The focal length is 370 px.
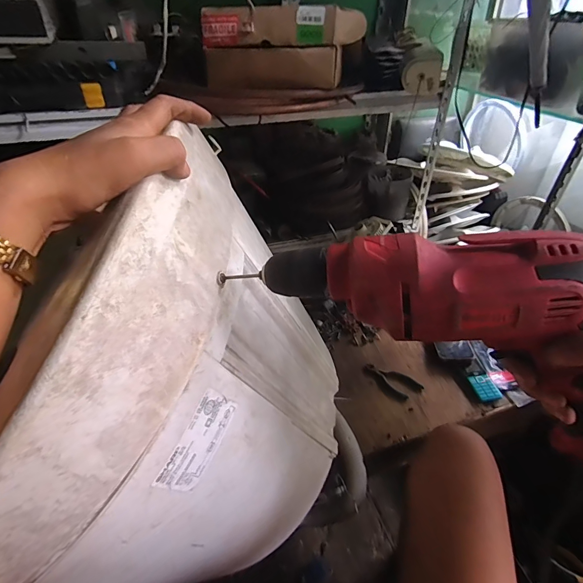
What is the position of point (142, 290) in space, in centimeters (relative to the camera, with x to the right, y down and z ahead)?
(-9.1, -0.1, 22.2)

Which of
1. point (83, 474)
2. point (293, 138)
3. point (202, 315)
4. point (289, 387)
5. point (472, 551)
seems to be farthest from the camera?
point (293, 138)

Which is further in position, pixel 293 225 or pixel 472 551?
pixel 293 225

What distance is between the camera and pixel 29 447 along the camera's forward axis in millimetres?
185

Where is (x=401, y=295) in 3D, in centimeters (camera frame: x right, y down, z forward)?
(7.3, 0.3, 24.1)

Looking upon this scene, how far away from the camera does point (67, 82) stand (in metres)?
0.744

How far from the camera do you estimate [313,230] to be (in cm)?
107.9

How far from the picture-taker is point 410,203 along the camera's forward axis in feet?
4.043

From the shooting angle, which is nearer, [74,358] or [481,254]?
[74,358]

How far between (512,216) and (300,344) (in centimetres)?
124.7

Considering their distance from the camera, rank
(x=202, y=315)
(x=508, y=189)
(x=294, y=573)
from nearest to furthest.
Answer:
(x=202, y=315) < (x=294, y=573) < (x=508, y=189)

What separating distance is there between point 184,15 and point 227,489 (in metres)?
1.068

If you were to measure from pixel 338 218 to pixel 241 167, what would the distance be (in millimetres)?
309

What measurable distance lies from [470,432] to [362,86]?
0.791 metres

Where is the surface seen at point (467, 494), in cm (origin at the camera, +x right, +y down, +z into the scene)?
(26.8, 30.9, 55.5)

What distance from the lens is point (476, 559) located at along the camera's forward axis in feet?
1.662

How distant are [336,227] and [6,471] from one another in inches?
38.54

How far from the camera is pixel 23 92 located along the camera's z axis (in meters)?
0.724

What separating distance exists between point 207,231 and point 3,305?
14.1 cm

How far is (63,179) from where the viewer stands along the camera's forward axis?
0.201m

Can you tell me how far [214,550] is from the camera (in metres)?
0.397

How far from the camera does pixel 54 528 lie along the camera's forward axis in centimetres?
21.4

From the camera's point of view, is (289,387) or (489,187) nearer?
(289,387)
